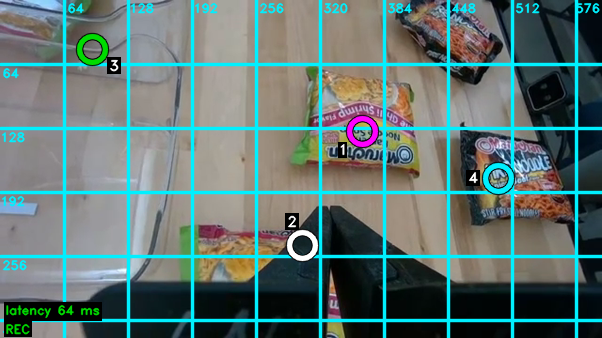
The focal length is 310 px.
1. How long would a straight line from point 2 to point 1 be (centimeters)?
25.2 centimeters.
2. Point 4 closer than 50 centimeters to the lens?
Yes.
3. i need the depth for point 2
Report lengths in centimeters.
7.4 centimeters.
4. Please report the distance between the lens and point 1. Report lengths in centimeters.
31.1 centimeters.
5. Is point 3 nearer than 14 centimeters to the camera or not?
No.
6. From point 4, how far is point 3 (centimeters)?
45.9 centimeters.
